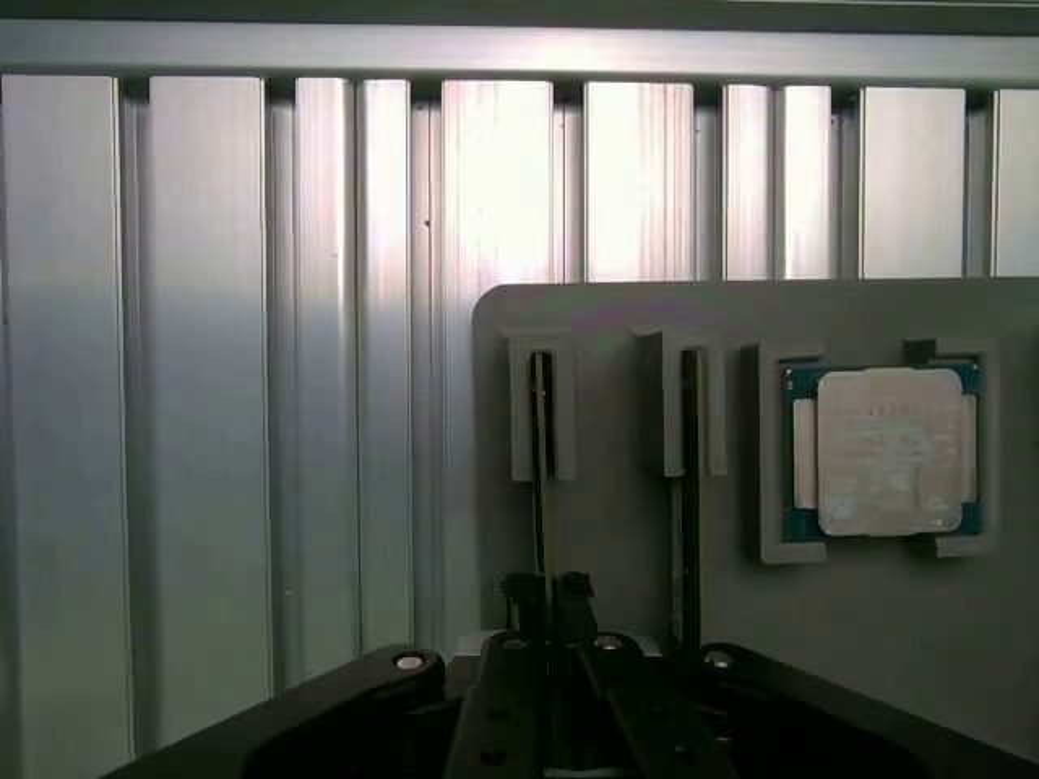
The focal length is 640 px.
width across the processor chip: 3.9 cm
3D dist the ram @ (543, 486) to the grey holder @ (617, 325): 5.1 cm
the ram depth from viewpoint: 15.0 cm
